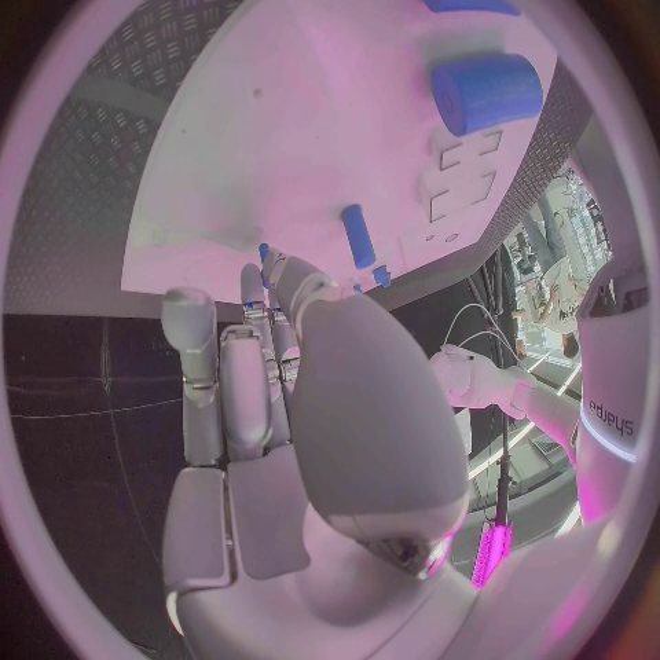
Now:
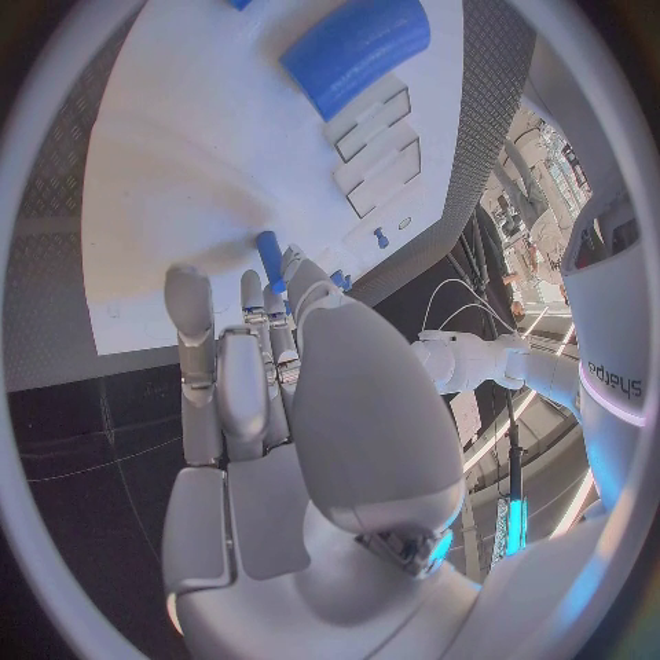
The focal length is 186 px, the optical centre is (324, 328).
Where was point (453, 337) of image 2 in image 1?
[470, 356]
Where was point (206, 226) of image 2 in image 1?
[303, 177]
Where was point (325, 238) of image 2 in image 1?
[388, 230]
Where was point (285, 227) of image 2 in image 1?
[365, 208]
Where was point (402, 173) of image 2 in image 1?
[473, 195]
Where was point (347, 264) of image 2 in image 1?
[392, 261]
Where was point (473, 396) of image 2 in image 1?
[469, 421]
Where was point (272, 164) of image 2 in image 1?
[385, 145]
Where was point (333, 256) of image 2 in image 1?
[386, 250]
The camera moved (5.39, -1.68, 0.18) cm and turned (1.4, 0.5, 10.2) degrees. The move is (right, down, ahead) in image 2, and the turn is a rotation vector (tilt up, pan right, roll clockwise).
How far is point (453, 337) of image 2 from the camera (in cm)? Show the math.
Same point in image 1: (470, 356)
Lens distortion: too large to triangulate
Depth by eye ≈ 32.7 cm
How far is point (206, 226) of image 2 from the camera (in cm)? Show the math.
Same point in image 1: (303, 177)
Lens distortion: too large to triangulate
Depth by eye ≈ 10.9 cm
